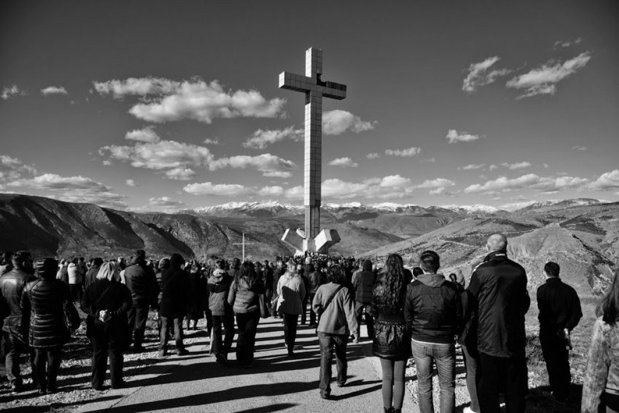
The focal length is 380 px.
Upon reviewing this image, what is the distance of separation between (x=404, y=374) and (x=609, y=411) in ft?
7.04

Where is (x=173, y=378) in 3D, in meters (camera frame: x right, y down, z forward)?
(-2.20, 2.78, 6.12)

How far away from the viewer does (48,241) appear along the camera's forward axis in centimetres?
7544

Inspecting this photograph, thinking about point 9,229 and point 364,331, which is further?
point 9,229

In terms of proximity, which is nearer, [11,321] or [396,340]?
[396,340]

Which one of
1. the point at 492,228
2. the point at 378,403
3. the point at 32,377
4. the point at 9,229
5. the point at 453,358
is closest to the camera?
the point at 453,358

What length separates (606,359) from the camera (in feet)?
8.58

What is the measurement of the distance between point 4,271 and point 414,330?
726 centimetres

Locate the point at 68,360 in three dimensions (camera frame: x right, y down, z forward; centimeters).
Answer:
(-474, 303, 745)

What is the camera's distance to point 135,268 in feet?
25.7

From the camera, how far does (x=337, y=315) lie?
5512mm

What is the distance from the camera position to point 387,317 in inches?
178

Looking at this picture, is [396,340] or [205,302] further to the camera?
[205,302]

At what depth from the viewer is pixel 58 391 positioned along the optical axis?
18.5 feet

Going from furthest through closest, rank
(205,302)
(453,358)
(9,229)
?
1. (9,229)
2. (205,302)
3. (453,358)

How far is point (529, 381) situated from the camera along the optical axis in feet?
19.9

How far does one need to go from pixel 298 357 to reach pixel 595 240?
2130cm

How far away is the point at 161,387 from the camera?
18.8 feet

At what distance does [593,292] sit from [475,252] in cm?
1310

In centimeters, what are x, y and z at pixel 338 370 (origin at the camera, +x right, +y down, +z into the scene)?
(44, 247, 573)

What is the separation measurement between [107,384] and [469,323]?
215 inches

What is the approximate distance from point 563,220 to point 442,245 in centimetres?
1160

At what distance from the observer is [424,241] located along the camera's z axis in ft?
157
